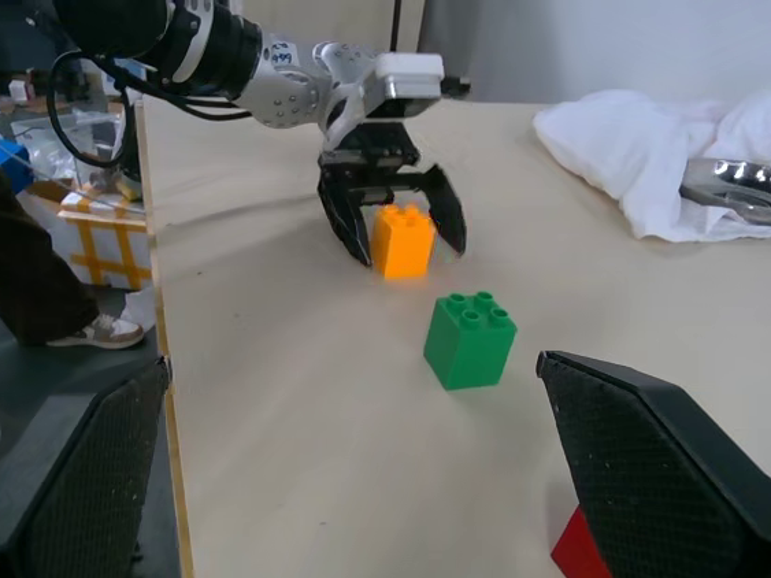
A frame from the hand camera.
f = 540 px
A gripper closing on the green cube at x=470, y=340 needs an opening of about 42 millimeters.
Measured from the camera, the orange cube at x=404, y=240 is 354 millimeters away.
